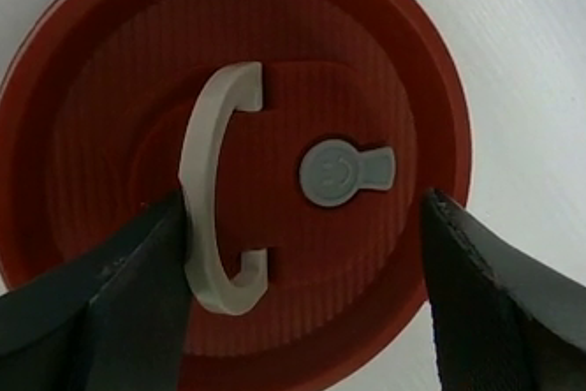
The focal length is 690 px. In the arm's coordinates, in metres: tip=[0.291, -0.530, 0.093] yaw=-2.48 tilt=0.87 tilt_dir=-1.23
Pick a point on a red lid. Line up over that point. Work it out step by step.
Red lid: at (102, 83)
Spot straight below the gripper: (285, 199)
Offset right in the picture ≈ -0.040 m
Offset up in the picture ≈ 0.027 m
Picture right, in the arm's axes = (cos(yaw), sin(yaw)) = (cos(-2.48), sin(-2.48)) = (-0.789, -0.614)
Picture up, in the arm's axes = (-sin(yaw), cos(yaw)) = (0.614, -0.789)
Move = offset right × picture right + offset up × picture up = -0.040 × (-0.789, -0.614) + 0.027 × (0.614, -0.789) = (0.048, 0.003) m
Target = tip + move = (0.291, -0.530) + (0.048, 0.003) = (0.339, -0.527) m
Distance to move = √(0.048² + 0.003²) = 0.048 m
Lined up already (within 0.02 m)? 0.048 ≥ 0.02, so no
